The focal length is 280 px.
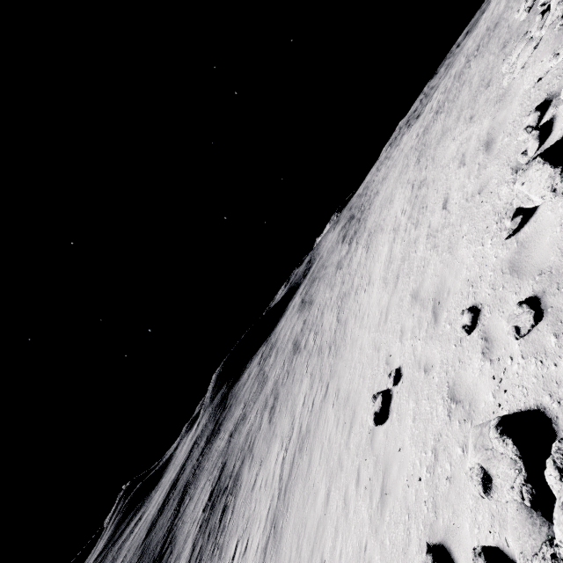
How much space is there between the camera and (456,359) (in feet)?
16.7

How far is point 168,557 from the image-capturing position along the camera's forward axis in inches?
1599

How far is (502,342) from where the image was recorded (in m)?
3.99

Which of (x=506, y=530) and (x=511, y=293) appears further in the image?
(x=511, y=293)

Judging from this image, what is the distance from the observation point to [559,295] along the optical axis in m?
3.26

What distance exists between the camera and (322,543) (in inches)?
365

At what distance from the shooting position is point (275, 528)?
16.4 meters

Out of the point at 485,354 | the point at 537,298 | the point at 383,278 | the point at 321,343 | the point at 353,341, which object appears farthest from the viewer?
the point at 321,343

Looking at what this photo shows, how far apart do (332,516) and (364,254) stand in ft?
56.6

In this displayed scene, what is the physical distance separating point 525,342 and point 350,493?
23.6ft

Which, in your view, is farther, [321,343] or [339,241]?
[339,241]

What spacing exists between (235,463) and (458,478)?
39.2 m

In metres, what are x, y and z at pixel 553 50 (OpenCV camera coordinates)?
(4.89, -4.15, 5.05)

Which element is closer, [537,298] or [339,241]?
[537,298]

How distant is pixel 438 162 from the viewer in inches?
464

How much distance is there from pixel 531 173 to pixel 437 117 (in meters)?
17.2

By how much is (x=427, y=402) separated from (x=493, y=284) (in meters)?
2.63

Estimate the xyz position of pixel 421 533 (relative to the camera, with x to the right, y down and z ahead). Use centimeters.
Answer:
(223, 400, 446)

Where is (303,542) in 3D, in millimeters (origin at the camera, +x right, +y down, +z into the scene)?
(868, 10503, 11336)

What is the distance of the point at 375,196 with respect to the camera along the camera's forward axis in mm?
35562

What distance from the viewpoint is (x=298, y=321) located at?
44625mm

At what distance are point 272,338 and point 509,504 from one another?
68117 millimetres

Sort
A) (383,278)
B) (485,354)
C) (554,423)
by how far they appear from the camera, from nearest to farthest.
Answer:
(554,423) < (485,354) < (383,278)
